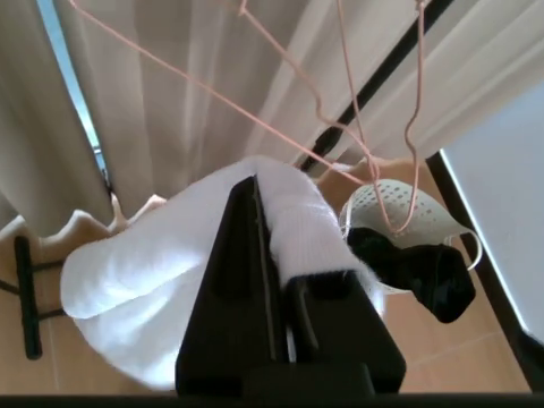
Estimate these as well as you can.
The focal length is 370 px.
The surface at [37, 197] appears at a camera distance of 98.1 centimeters.
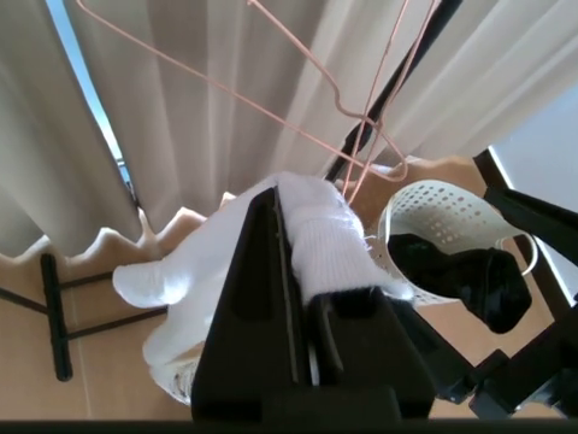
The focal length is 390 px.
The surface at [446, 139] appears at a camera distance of 153.2 centimeters.
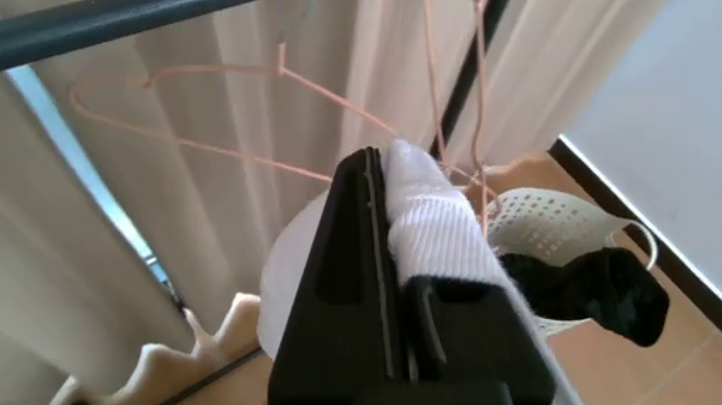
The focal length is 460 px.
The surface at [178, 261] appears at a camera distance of 88.6 centimeters.
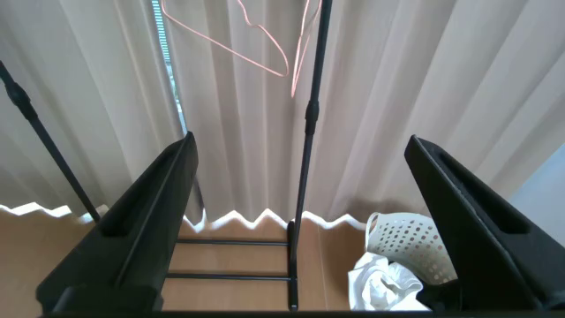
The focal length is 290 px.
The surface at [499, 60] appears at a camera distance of 85.0 centimeters.
